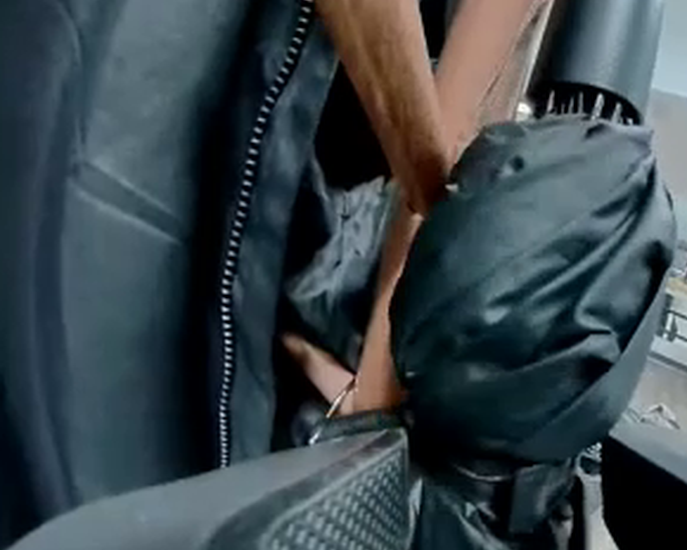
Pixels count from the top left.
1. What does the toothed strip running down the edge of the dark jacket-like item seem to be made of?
It seems to be made of metal or hard plastic.
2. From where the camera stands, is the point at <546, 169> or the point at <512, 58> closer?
The point at <546, 169>
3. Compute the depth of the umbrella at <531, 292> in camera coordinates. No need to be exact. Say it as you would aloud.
Eight centimetres
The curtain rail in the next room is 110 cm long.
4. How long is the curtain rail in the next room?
The curtain rail is 110 cm long.
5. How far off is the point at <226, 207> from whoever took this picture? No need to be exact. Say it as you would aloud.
Twelve centimetres
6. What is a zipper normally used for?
It is normally used for fastening and opening things such as clothes or bags.
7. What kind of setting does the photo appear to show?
It appears to be indoors, close up to some dark hanging items.
